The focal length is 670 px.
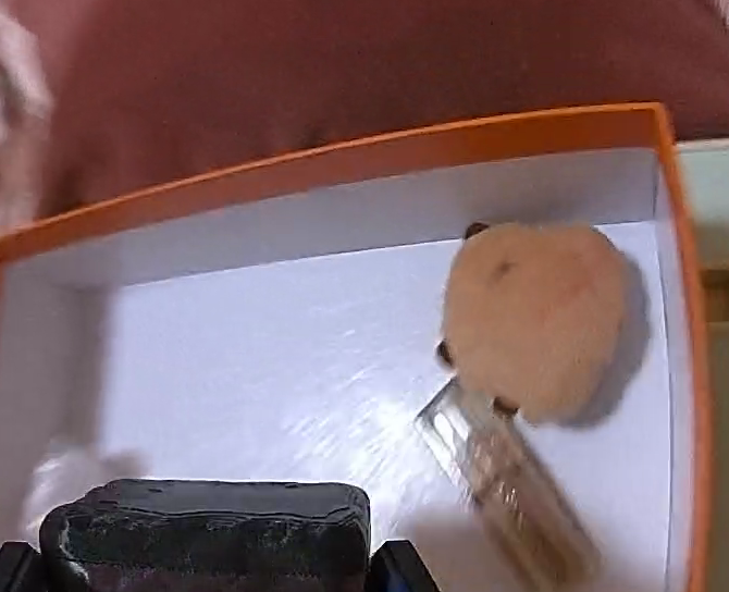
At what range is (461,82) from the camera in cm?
22.4

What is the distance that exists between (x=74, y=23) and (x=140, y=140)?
6.7 centimetres

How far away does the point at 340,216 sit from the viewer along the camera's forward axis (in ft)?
0.734

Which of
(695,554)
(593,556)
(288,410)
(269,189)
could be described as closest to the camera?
(695,554)

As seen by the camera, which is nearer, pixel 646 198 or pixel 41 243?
pixel 646 198

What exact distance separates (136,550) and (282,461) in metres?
0.140

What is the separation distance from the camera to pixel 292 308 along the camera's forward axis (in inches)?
9.78

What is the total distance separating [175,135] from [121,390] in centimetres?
11.0

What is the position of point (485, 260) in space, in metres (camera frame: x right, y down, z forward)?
(0.037, -0.011, 0.199)

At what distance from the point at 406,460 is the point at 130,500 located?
0.126 m

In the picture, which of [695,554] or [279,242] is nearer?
[695,554]

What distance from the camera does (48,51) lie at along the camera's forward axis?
0.894 ft

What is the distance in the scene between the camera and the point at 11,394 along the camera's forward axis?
24.9 cm

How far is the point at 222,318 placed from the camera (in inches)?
10.20

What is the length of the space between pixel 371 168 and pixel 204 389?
113 millimetres

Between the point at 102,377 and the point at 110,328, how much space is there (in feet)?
0.073

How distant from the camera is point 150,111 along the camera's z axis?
26.0cm

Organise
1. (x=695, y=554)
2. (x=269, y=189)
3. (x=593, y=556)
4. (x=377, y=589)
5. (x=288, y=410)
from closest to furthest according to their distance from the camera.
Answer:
(x=377, y=589) → (x=695, y=554) → (x=593, y=556) → (x=269, y=189) → (x=288, y=410)

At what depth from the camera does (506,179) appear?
200mm

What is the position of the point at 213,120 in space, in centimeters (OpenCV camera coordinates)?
(-5.6, -6.9, 25.0)

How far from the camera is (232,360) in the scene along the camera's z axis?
0.252m

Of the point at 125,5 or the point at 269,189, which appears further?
the point at 125,5

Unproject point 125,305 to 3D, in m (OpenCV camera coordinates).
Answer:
(-0.104, 0.003, 0.280)
